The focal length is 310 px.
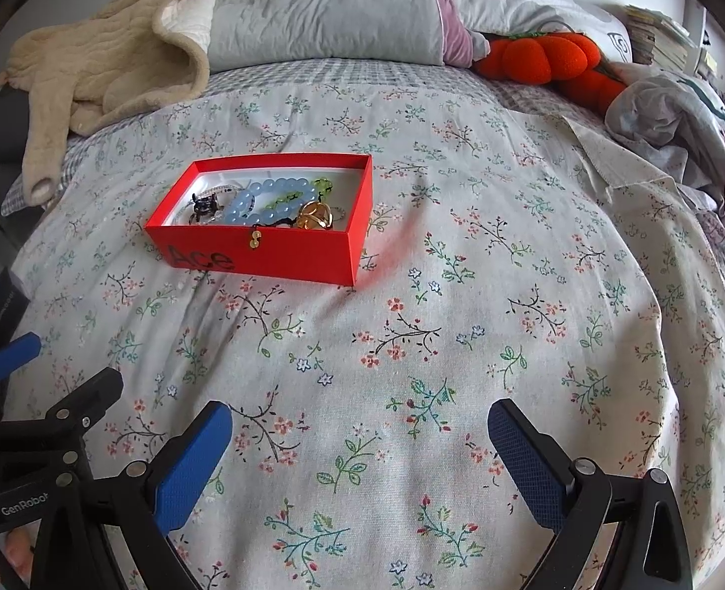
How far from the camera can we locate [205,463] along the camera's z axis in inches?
3.02

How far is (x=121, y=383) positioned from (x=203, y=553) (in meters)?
0.111

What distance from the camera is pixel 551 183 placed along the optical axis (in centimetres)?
33.7

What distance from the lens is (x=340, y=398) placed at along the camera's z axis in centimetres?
18.2

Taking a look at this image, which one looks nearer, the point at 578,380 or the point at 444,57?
the point at 578,380

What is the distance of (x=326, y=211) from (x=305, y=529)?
0.197 m

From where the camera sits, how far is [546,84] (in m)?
0.530

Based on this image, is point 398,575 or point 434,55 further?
point 434,55

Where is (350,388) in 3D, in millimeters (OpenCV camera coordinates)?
(-7, 58, 186)

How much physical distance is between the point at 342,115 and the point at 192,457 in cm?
44.4

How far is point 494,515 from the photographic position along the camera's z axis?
0.441ft

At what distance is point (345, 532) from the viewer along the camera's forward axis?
0.430 ft

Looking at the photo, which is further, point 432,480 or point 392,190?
point 392,190

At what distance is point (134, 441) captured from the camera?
15.9 centimetres

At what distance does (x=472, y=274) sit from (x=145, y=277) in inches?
11.85

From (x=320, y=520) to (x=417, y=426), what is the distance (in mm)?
81

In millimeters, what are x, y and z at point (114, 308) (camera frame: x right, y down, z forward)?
(-237, 8, 223)

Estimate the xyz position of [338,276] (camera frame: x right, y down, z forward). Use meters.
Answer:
(-0.018, -0.013, 0.224)

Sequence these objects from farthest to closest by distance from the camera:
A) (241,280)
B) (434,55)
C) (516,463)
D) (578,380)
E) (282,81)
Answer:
(434,55)
(282,81)
(241,280)
(578,380)
(516,463)

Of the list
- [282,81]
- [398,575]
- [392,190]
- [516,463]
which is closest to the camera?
[516,463]

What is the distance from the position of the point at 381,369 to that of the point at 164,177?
0.400 m

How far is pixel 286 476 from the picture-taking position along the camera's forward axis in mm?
151

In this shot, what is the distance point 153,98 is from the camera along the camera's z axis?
1.318 ft
